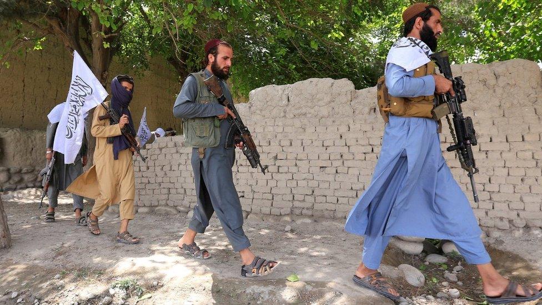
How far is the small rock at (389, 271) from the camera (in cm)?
295.3
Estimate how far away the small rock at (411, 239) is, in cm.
396.9
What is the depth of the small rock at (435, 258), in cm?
375.4
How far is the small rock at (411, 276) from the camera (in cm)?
300.0
